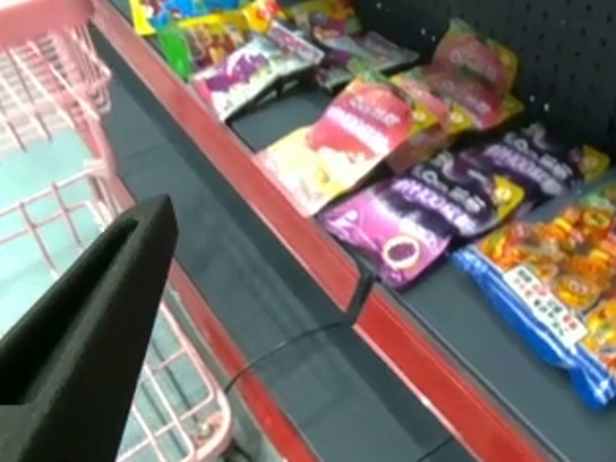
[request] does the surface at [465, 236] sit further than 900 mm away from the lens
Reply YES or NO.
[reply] NO
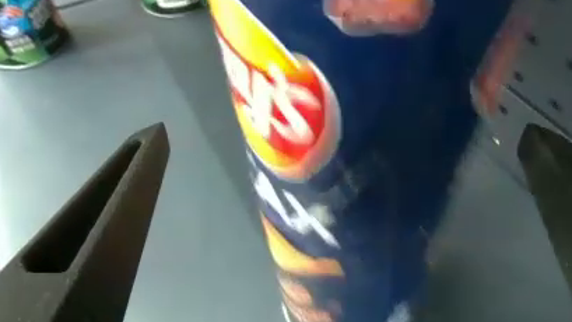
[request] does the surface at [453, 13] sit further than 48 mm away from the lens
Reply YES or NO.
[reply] YES
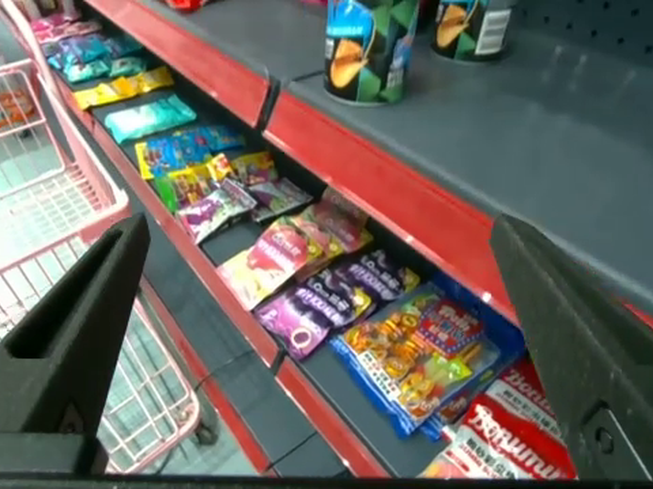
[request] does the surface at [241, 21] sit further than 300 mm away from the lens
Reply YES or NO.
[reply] YES
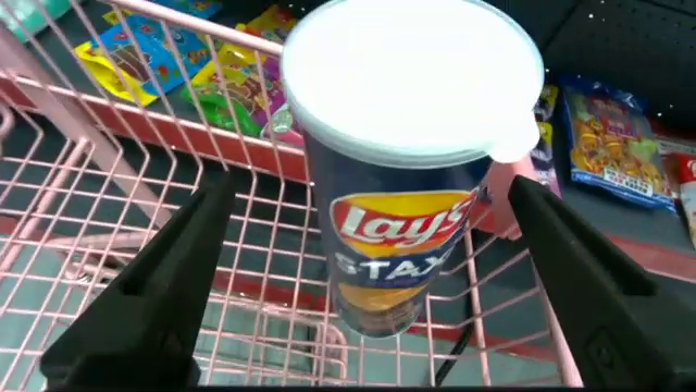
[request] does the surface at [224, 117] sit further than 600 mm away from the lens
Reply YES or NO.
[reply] NO
